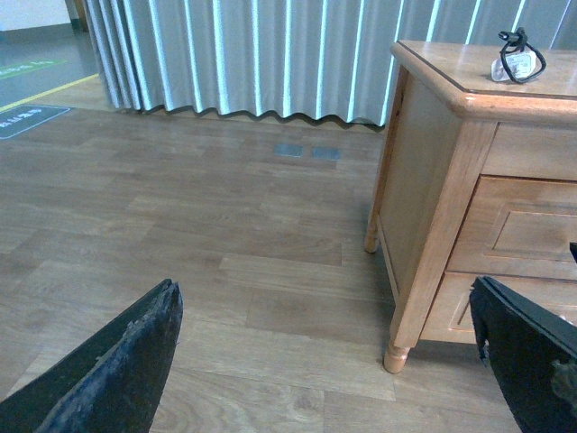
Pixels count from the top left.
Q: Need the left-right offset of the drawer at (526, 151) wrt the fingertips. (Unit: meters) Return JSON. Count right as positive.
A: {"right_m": 0.258}
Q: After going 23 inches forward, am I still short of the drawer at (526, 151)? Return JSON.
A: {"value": false}
